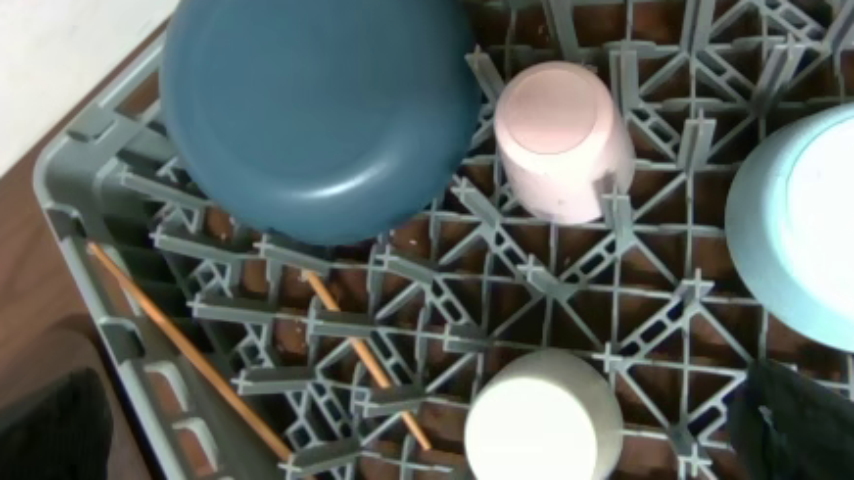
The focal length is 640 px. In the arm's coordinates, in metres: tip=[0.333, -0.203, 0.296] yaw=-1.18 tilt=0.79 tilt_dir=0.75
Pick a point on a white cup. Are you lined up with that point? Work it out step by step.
White cup: pixel (545, 416)
Spot straight below the gripper: (566, 396)
Error right in the image ≈ -0.010 m
Error up in the image ≈ -0.008 m
Image right, in the arm's axes = (cos(yaw), sin(yaw)) = (cos(-1.18), sin(-1.18)) = (0.381, -0.925)
Image up, in the arm's axes = (-sin(yaw), cos(yaw)) = (0.925, 0.381)
Move = error right · image right + error up · image up = -0.010 · (0.381, -0.925) + (-0.008) · (0.925, 0.381) = (-0.011, 0.006) m
Target = tip + move = (0.333, -0.203) + (-0.011, 0.006) = (0.322, -0.197) m
Length of the move = √((-0.011)² + 0.006²) = 0.013 m
Lined up (within 0.02 m)? 0.013 < 0.02, so yes
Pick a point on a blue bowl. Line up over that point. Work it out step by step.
Blue bowl: pixel (320, 89)
Spot straight below the gripper: (566, 396)
Error right in the image ≈ -0.122 m
Error up in the image ≈ 0.160 m
Image right, in the arm's axes = (cos(yaw), sin(yaw)) = (cos(-1.18), sin(-1.18)) = (0.381, -0.925)
Image up, in the arm's axes = (-sin(yaw), cos(yaw)) = (0.925, 0.381)
Move = error right · image right + error up · image up = -0.122 · (0.381, -0.925) + 0.160 · (0.925, 0.381) = (0.102, 0.174) m
Target = tip + move = (0.333, -0.203) + (0.102, 0.174) = (0.435, -0.029) m
Length of the move = √(0.102² + 0.174²) = 0.202 m
Lined up to begin with (within 0.02 m)? 0.202 ≥ 0.02, so no
